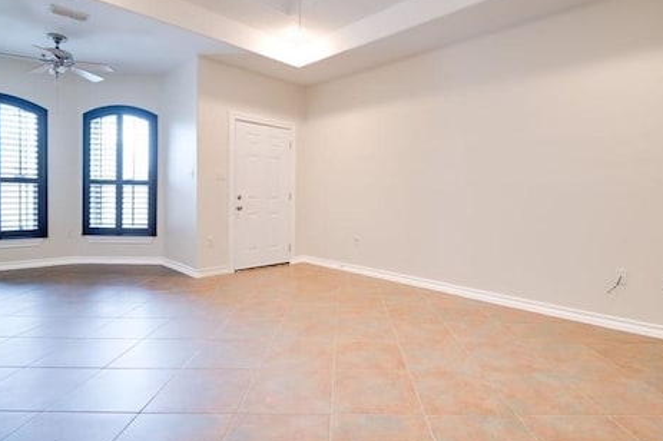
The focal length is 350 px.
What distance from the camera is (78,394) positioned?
209 cm

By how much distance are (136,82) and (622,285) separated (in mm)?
6644

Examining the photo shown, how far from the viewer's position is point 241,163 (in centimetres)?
495

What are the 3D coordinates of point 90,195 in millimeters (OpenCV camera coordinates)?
(-3679, -404, 5603)

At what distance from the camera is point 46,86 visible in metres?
5.21

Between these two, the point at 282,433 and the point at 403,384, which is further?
the point at 403,384

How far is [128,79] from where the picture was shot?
5.47m

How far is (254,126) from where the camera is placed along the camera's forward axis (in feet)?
16.6

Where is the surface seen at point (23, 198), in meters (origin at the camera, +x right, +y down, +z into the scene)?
(-4.34, -0.33, 5.23)

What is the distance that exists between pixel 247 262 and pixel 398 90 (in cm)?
315

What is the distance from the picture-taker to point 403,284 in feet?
14.4

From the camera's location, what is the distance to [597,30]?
112 inches

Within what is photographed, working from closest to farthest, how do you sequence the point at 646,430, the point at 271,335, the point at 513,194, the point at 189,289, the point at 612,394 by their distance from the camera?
1. the point at 646,430
2. the point at 612,394
3. the point at 271,335
4. the point at 513,194
5. the point at 189,289

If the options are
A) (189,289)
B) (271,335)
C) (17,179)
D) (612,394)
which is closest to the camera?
(612,394)

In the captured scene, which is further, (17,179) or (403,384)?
(17,179)

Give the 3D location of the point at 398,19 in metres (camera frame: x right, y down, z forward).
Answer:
(0.73, -2.14, 3.56)

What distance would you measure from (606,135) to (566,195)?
0.60 meters

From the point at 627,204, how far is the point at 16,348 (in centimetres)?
483

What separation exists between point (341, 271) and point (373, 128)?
2080 millimetres

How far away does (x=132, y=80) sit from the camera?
5483 mm

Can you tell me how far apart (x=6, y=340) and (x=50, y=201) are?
11.0ft

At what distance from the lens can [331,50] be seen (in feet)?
13.9
